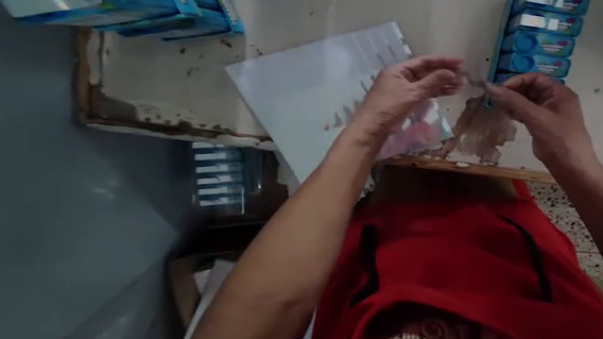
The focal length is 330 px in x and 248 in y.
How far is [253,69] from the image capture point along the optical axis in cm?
53.8

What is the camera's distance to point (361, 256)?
0.523 meters

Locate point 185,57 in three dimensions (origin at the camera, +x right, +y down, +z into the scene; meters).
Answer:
(-0.159, -0.212, 0.561)

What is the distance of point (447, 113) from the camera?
19.11 inches

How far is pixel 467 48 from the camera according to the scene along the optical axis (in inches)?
16.50

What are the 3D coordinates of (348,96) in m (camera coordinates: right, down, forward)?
(0.055, -0.138, 0.506)

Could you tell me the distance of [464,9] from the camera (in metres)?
0.392

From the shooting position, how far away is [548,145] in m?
0.246

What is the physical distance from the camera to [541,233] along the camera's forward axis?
0.518 m

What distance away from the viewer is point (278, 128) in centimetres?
56.9

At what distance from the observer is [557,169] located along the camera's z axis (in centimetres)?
25.1

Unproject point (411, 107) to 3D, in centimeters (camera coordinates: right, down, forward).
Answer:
(10.2, -8.0, 34.1)

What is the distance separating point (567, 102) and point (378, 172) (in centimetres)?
75.2
